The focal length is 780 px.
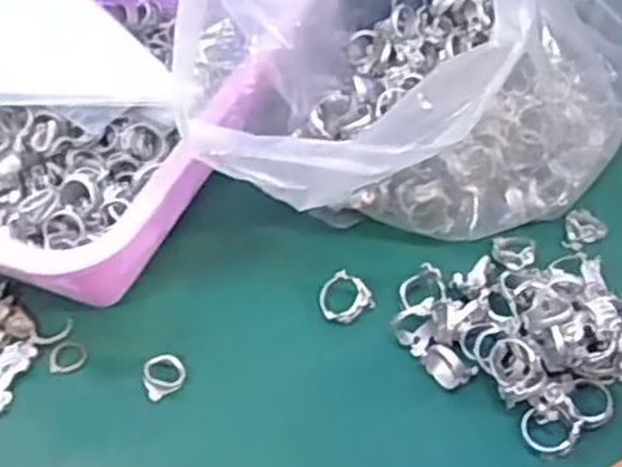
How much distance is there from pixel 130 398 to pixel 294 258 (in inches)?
4.69

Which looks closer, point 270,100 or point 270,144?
point 270,144

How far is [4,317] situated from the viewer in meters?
0.444

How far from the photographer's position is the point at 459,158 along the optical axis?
0.457 metres

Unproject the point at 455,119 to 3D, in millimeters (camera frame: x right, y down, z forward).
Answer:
(67, -53, 357)

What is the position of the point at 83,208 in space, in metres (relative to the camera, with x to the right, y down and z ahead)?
(-0.129, -0.015, 0.461)

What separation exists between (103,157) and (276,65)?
12.6 centimetres

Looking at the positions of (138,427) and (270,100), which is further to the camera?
(270,100)

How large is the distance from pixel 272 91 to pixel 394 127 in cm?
10.9

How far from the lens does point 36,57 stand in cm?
50.4

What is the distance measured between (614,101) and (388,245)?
0.585 ft

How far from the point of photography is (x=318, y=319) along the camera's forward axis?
0.435 m

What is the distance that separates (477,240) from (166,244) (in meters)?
0.183

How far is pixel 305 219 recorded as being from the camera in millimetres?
477

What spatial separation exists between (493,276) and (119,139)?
246 millimetres

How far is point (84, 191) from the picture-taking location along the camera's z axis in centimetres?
46.4

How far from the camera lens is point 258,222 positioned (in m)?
0.473

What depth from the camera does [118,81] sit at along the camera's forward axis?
1.668ft

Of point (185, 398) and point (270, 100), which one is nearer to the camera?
point (185, 398)

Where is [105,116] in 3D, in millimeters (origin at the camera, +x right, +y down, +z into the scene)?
(-127, -73, 499)

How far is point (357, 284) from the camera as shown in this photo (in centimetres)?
43.6
